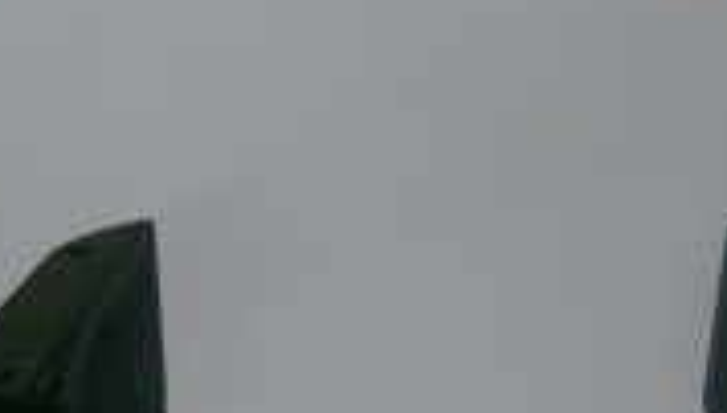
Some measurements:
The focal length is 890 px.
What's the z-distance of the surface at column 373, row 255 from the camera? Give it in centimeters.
Around 29.6 centimeters.
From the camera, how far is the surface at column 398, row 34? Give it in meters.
Roughly 0.363 meters from the viewpoint.
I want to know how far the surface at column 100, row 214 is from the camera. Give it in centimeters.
It's roughly 27.1 centimeters from the lens.
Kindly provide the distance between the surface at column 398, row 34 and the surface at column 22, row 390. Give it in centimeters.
Straight line: 31.0 centimeters.
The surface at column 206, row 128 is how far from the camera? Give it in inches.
Around 11.9 inches.
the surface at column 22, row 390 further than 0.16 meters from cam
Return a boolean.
false
